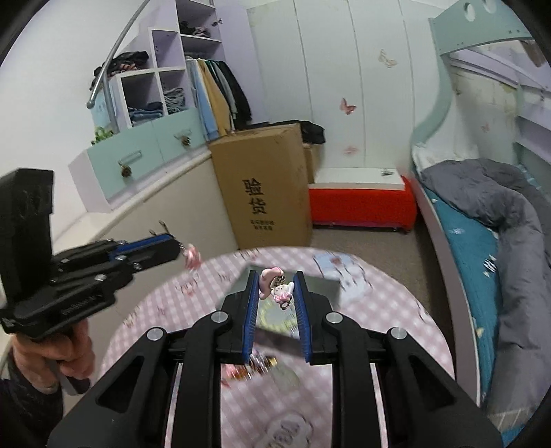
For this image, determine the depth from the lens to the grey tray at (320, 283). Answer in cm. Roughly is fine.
27 cm
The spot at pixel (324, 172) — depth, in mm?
1559 mm
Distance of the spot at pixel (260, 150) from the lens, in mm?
985 mm
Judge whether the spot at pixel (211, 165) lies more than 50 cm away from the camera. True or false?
true
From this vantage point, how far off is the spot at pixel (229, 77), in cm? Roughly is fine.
121 cm
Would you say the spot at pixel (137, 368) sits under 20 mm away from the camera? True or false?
false
